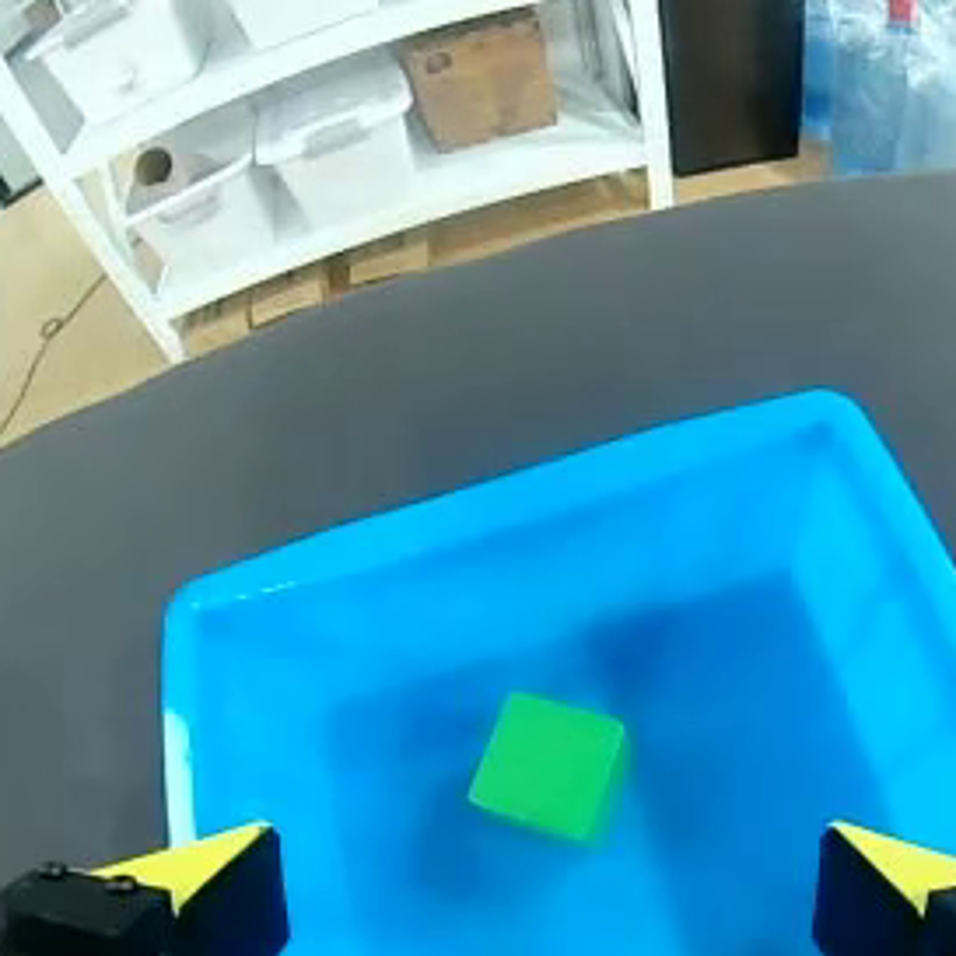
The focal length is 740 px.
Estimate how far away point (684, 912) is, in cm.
17.5
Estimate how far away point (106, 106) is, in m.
0.906
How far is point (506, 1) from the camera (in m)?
0.951
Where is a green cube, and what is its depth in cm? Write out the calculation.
Position in the image: (548, 775)
Opposite edges: (488, 745), (614, 787)
Size in pixels = √((614 - 488)² + (787 - 745)²) = 133 px
Physical size ≈ 3.1 cm
Depth = focal length × physical size / size in pixels = 740 × 3.1 / 133 = 17.2 cm
